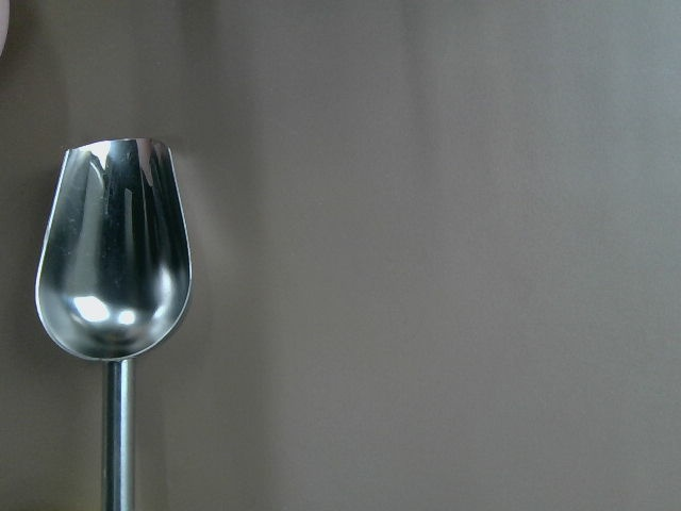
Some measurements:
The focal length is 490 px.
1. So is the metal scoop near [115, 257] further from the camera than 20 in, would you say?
no
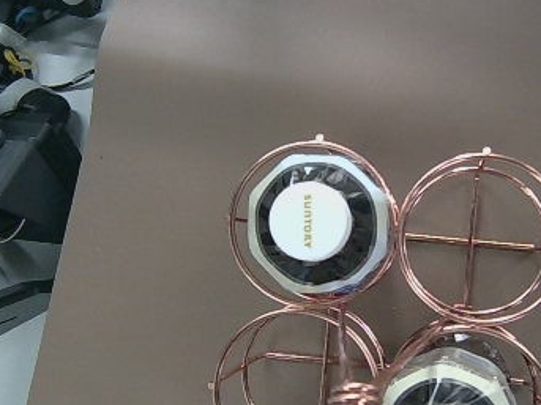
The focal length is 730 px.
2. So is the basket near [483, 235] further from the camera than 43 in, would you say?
no
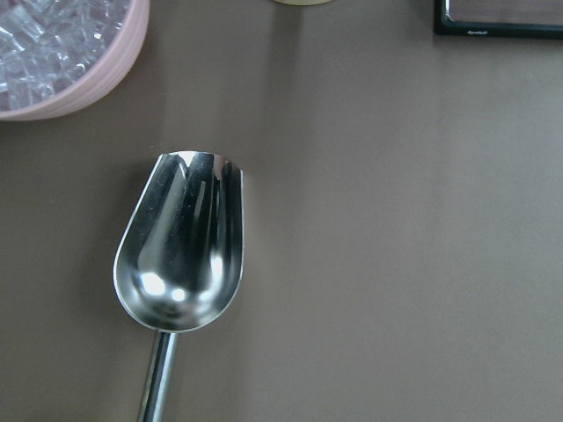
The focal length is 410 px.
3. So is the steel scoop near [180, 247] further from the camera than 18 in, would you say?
no
